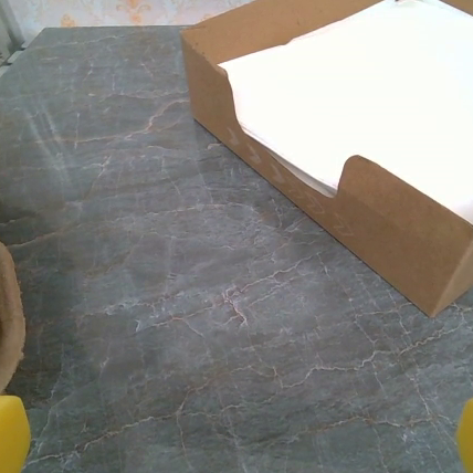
<question>What's the lateral misalignment of the brown napkin box at <408, 201> relative to the jaws?</question>
<answer>The TCP must translate sideways to align with the brown napkin box at <408, 201>, by 0.06 m right.</answer>
<question>how far up or down should you move the gripper, in its own frame, to line up on the brown napkin box at <408, 201>?</question>
<answer>In the eye-in-hand camera, the up/down gap between the gripper's aim and the brown napkin box at <408, 201> is 0.02 m up.</answer>
